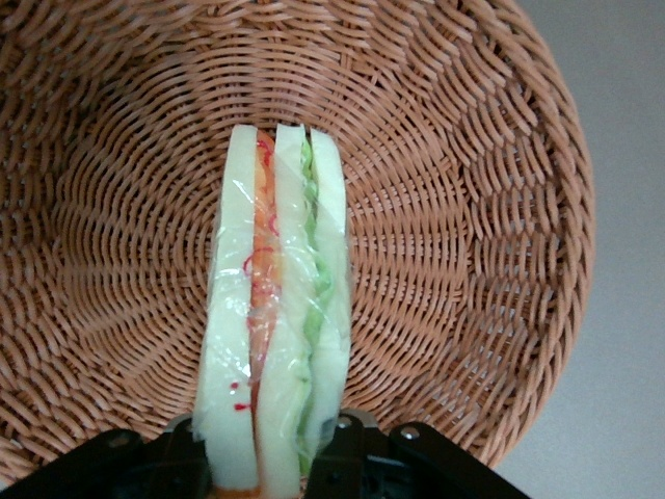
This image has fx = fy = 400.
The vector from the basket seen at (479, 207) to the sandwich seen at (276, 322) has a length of 132 millimetres.
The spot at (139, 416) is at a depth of 211 millimetres.
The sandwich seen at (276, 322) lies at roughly 119 millimetres from the camera.
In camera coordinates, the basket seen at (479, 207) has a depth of 204 millimetres.
